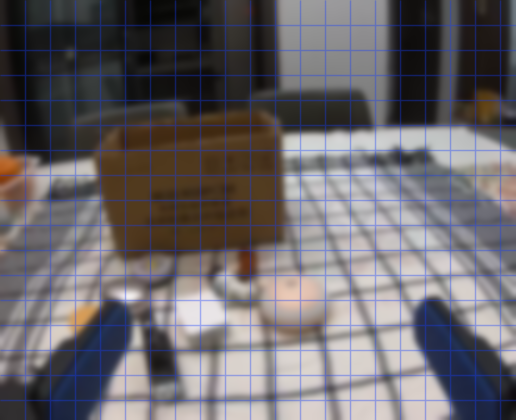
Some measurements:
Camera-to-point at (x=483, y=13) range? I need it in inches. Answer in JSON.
{"value_in": 83.4}
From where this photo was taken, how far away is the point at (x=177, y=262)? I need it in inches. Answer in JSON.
{"value_in": 17.1}
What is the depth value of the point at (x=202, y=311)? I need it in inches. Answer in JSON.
{"value_in": 12.8}
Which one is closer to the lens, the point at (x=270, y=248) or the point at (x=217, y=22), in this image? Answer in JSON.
{"value": "point at (x=270, y=248)"}
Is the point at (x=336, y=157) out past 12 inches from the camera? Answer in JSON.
{"value": true}
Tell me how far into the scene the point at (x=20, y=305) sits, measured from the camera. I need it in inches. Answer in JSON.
{"value_in": 14.1}
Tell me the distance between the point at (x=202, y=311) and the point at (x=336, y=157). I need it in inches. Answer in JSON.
{"value_in": 20.5}
